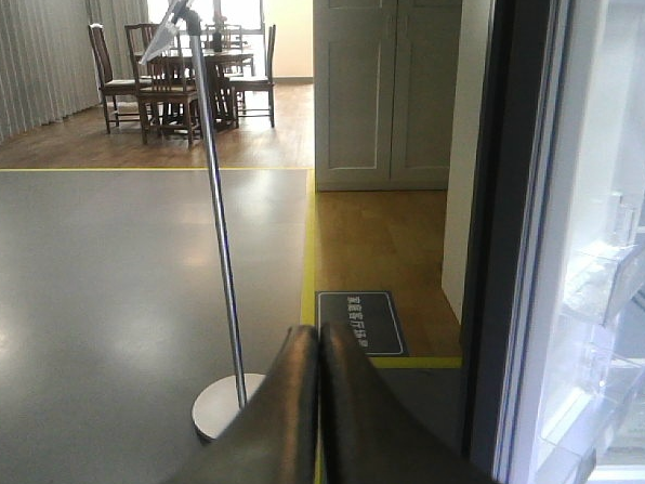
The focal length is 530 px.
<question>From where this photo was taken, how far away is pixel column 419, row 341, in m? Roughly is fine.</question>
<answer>1.9 m</answer>
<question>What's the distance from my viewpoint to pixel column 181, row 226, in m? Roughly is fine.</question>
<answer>2.9 m</answer>
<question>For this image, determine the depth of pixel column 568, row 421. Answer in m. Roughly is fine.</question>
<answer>0.9 m</answer>
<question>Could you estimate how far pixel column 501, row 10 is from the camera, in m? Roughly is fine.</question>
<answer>0.6 m</answer>
